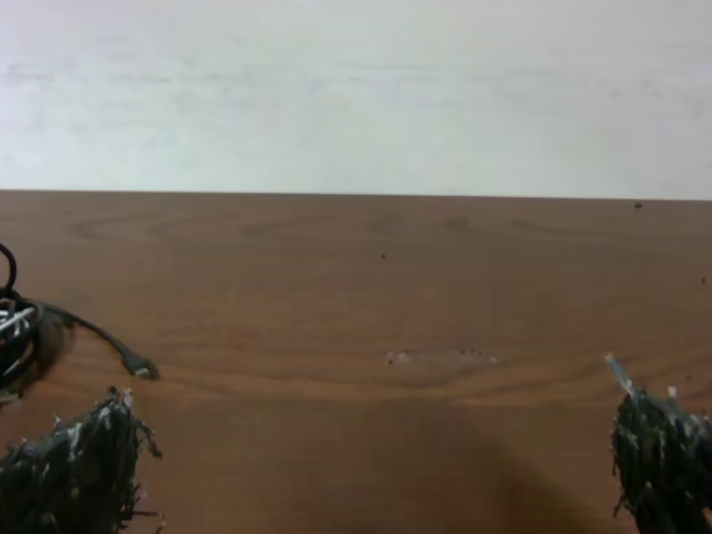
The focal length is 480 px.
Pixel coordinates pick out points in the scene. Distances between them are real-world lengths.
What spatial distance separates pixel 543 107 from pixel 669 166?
0.182 meters

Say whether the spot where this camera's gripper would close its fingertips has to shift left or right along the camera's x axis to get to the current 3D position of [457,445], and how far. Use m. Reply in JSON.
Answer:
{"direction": "right", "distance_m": 0.060}

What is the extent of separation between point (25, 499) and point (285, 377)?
0.902 ft

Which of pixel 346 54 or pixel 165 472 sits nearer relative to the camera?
pixel 165 472

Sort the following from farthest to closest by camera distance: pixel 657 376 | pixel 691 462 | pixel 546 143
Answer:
1. pixel 546 143
2. pixel 657 376
3. pixel 691 462

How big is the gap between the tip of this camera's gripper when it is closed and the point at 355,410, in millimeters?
226

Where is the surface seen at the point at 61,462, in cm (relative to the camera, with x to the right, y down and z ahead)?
(-4.6, 3.1, 7.6)

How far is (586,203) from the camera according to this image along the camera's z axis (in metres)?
0.593

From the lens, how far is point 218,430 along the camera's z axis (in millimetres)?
300

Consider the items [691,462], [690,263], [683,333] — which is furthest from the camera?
[690,263]

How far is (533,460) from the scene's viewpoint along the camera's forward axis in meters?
0.279

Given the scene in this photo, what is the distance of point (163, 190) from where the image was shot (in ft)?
1.992

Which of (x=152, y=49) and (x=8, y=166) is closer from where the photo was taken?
(x=152, y=49)

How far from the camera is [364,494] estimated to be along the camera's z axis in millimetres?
262

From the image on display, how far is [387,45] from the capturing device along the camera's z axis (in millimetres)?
514

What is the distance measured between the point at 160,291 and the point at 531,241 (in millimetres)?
373

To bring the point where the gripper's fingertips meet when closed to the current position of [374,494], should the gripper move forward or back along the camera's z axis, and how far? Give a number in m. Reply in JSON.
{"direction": "forward", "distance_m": 0.167}

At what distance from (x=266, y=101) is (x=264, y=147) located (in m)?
0.054

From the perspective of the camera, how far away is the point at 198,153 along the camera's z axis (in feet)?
1.905

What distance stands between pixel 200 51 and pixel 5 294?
0.311 meters

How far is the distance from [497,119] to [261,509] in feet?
1.558

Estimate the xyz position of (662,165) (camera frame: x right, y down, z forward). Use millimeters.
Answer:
(375, -125, 577)

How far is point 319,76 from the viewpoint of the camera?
1.737 feet

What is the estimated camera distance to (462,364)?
1.149ft

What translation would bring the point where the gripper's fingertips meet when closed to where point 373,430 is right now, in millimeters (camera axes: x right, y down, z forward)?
(9, 67, 204)

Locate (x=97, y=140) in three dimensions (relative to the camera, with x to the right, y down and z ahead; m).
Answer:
(-0.310, -0.152, 0.579)

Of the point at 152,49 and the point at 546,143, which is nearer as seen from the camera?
the point at 152,49
